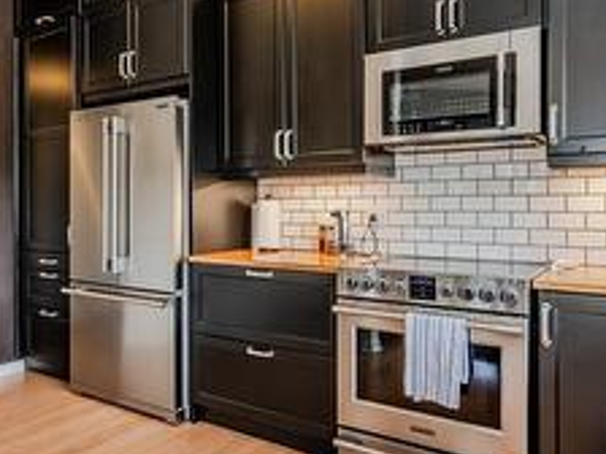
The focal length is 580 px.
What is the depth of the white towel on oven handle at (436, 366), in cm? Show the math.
Edge pixels: (437, 313), (438, 406)
True span ≈ 36.6 cm
Span in pixels = √((438 − 437)² + (406 − 313)²) = 93 px
Depth = focal length × true span ÷ span in pixels = 580 × 36.6 ÷ 93 = 228.3 cm
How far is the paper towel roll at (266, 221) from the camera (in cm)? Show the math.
Edge pixels: (267, 196), (267, 251)
True span ≈ 31.7 cm
Span in pixels = 251 − 196 = 55 px
Depth = focal length × true span ÷ span in pixels = 580 × 31.7 ÷ 55 = 334.3 cm
